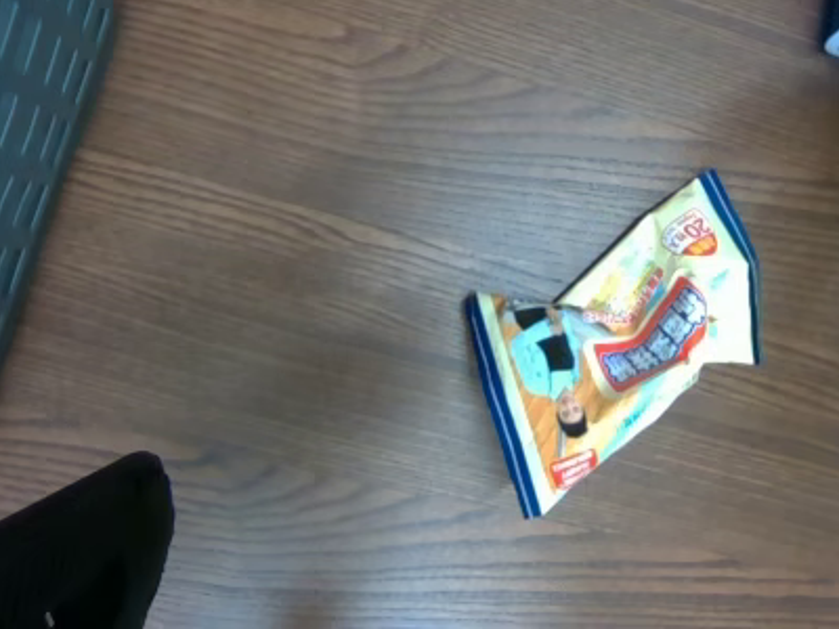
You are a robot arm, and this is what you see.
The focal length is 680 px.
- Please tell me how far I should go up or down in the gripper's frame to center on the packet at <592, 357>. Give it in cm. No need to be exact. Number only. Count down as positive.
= 17
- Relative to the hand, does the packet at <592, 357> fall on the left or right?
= right
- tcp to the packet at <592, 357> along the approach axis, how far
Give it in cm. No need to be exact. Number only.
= 27
